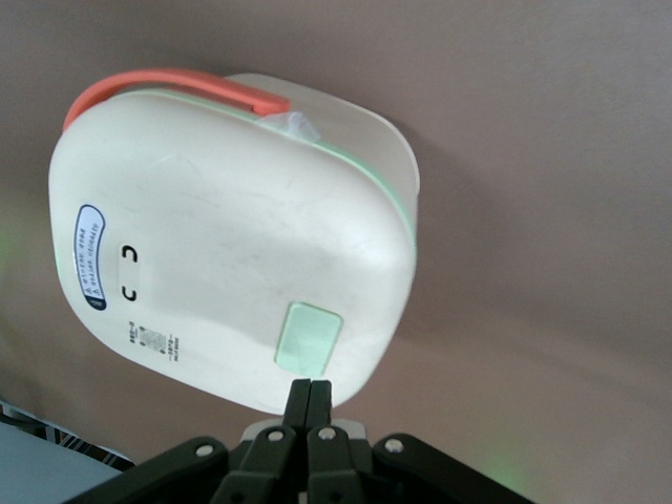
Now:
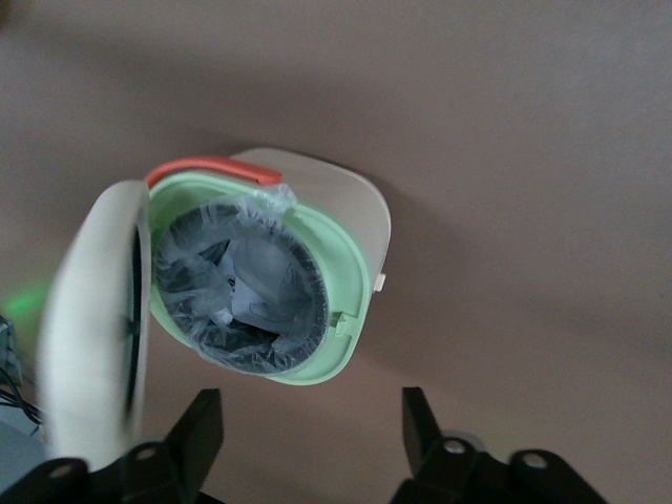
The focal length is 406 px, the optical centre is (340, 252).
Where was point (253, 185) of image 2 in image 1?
[247, 113]
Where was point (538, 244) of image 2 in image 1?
[594, 213]
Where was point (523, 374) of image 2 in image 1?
[551, 363]
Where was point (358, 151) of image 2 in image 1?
[378, 85]
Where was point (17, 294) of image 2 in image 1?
out of view
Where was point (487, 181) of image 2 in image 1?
[542, 131]
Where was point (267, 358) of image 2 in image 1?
moved
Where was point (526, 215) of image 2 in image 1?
[585, 177]
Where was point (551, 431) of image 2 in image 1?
[573, 423]
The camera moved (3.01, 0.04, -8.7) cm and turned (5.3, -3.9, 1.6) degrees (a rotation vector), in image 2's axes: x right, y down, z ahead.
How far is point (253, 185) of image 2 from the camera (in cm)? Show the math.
Match in image 1: (247, 113)
Lens distortion: small
With the camera's turn undone = (247, 113) rotated by (-5.3, 3.9, -1.6) degrees = (275, 157)
Shift in y = 157 - 185 = -28 px
Pixels from centre = 157 - 252 = -95 px
Depth = (focal length · move down - pixels from centre · move ahead) / shift = (406 · 0.04 - (-95) · (-8.7)) / (-28) = (16.24 - 826.5) / (-28) = -810.26 / (-28) = 28.9 cm
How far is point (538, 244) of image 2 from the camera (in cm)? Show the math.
Match in image 1: (594, 213)
Lens distortion: small
With the camera's turn undone = (594, 213) rotated by (-5.3, 3.9, -1.6) degrees = (632, 242)
Shift in x = 632 - 538 = 94 px
Pixels from centre = 632 - 340 = 292 px
Depth = (focal length · move right - pixels from centre · move ahead) / shift = (406 · 3.01 - 292 · (-8.7)) / 94 = (1222.06 - (-2540.4)) / 94 = 3762.46 / 94 = 40.0 cm
